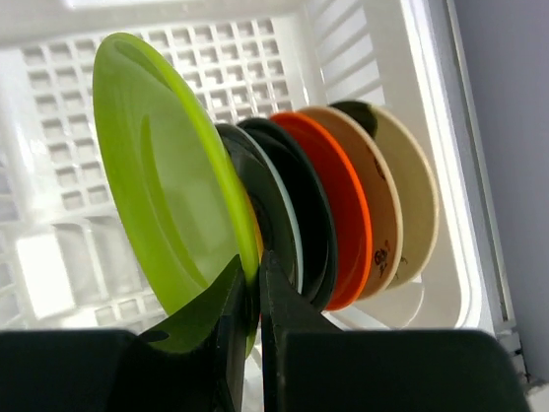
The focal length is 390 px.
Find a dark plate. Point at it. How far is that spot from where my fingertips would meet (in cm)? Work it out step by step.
Where the fingertips would meet: pixel (255, 261), depth ~ 14.9 cm
Dark plate: pixel (303, 183), depth ~ 23.3 cm
Ahead = object depth - fingertip depth = 23.3 - 14.9 = 8.4 cm
Right of the fingertips ~ 2.5 cm
Down from the fingertips ~ -3.5 cm
Total distance = sqrt(ahead**2 + right**2 + down**2) = sqrt(8.4**2 + 2.5**2 + (-3.5)**2) = 9.4 cm
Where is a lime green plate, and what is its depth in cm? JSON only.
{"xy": [175, 187], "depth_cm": 20.7}
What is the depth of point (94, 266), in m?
0.326
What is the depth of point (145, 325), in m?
0.332
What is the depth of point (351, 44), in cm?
31.1
